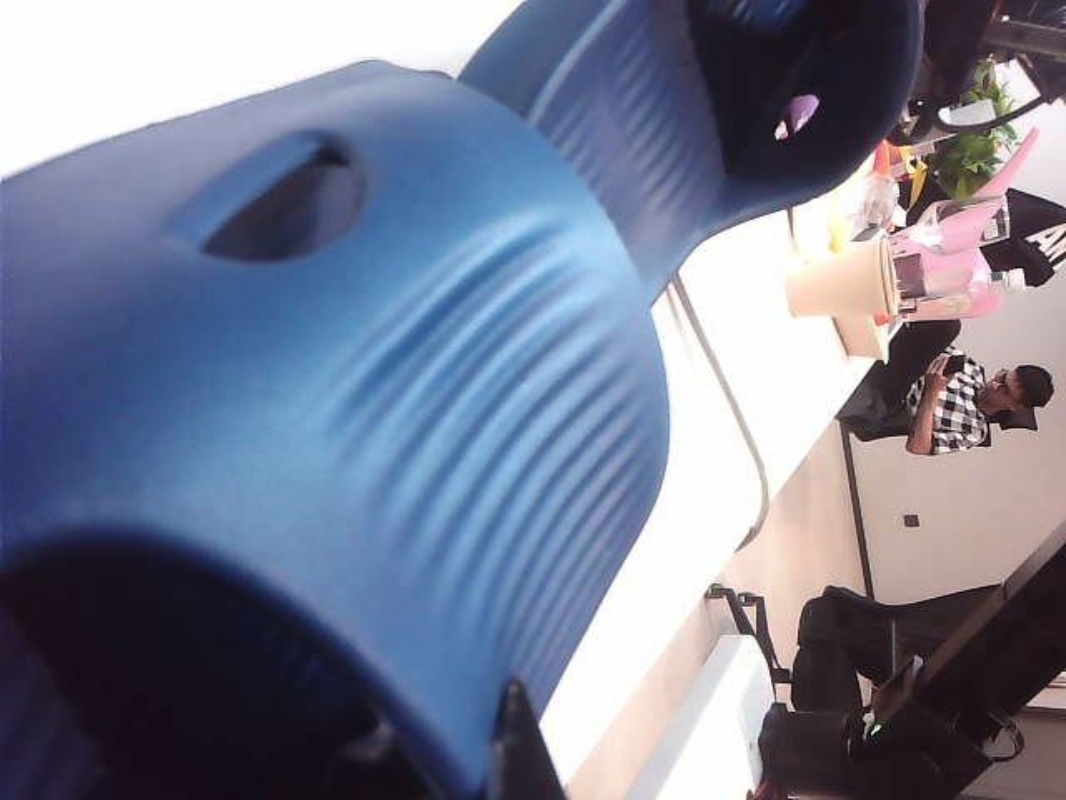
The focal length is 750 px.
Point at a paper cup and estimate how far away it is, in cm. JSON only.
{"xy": [853, 282], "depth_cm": 75.2}
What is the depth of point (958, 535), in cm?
390.8
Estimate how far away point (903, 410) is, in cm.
313.2
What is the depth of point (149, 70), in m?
0.194
